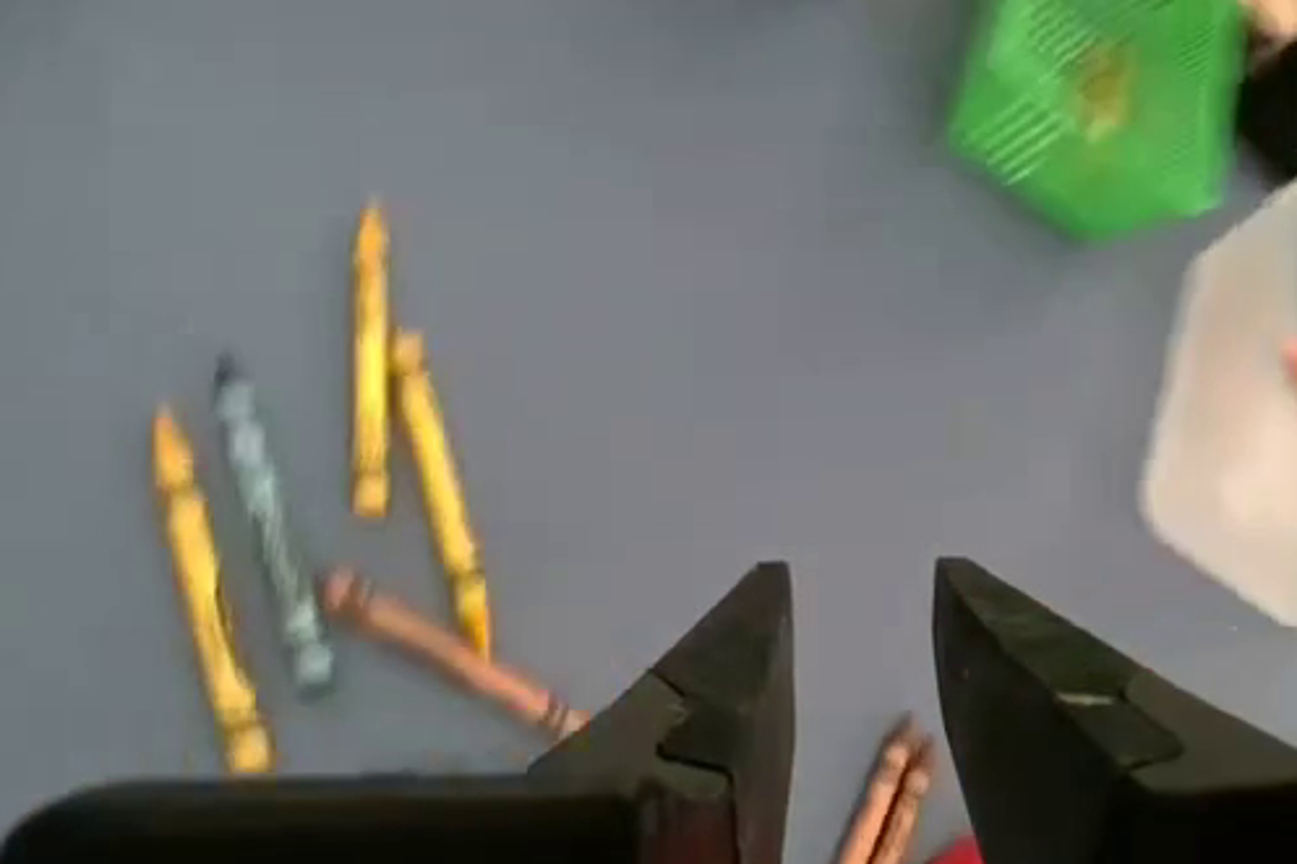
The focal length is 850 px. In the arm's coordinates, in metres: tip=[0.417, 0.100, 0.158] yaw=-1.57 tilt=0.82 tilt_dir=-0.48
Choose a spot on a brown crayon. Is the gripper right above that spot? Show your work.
Brown crayon: pixel (369, 609)
Where the gripper would land: (564, 708)
Offset right in the picture ~ -0.055 m
Offset up in the picture ~ 0.022 m
Picture right, in the arm's axes = (cos(yaw), sin(yaw)) = (cos(-1.57), sin(-1.57)) = (0.001, -1.000)
Picture up, in the arm's axes = (-sin(yaw), cos(yaw)) = (1.000, 0.001)
Move = offset right * picture right + offset up * picture up = -0.055 * (0.001, -1.000) + 0.022 * (1.000, 0.001) = (0.022, 0.055) m
Target = tip + move = (0.417, 0.100) + (0.022, 0.055) = (0.439, 0.155) m
Length of the move = sqrt(0.022**2 + 0.055**2) = 0.059 m
Lined up (within 0.02 m)? 0.059 >= 0.02, so no
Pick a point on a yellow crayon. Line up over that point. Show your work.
Yellow crayon: pixel (421, 413)
Where the gripper would land: (564, 708)
Offset right in the picture ~ -0.050 m
Offset up in the picture ~ 0.078 m
Picture right, in the arm's axes = (cos(yaw), sin(yaw)) = (cos(-1.57), sin(-1.57)) = (0.001, -1.000)
Picture up, in the arm's axes = (-sin(yaw), cos(yaw)) = (1.000, 0.001)
Move = offset right * picture right + offset up * picture up = -0.050 * (0.001, -1.000) + 0.078 * (1.000, 0.001) = (0.078, 0.050) m
Target = tip + move = (0.417, 0.100) + (0.078, 0.050) = (0.495, 0.150) m
Length of the move = sqrt(0.078**2 + 0.050**2) = 0.093 m
Lined up before moving (within 0.02 m)? 0.093 >= 0.02, so no
